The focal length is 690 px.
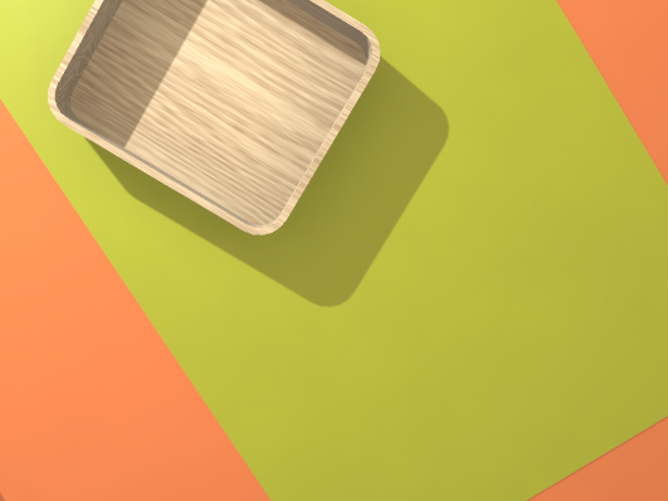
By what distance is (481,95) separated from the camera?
393 millimetres

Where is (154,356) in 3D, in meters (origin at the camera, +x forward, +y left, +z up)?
(0.393, 0.104, -0.062)

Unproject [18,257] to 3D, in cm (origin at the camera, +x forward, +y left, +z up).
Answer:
(38.2, 18.0, -0.4)

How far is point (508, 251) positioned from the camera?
40.3 centimetres

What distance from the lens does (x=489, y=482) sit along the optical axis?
41.5cm

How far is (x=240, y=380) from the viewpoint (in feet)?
1.305

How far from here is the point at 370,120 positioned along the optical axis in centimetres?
38.9

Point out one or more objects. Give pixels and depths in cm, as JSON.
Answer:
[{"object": "tray", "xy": [214, 78], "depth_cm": 37.7}]

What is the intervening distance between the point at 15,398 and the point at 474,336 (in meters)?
0.268

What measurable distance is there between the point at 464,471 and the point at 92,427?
8.62 inches

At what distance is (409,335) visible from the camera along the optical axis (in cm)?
40.3

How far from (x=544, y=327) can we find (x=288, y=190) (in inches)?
6.50

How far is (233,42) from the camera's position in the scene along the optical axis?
0.376 meters

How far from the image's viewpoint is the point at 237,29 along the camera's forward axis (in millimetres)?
376
